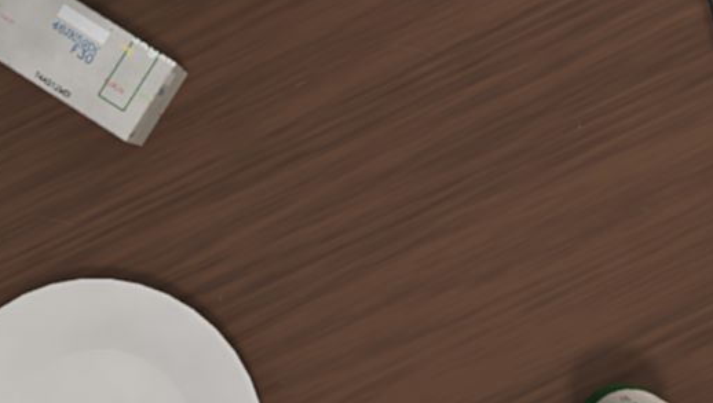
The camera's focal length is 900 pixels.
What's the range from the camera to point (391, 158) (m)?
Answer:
0.479
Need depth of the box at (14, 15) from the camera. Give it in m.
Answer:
0.437
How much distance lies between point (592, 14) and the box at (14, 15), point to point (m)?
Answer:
0.298
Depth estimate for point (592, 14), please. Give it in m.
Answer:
0.481
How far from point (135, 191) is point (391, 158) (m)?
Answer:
0.137
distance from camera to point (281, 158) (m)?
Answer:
0.477
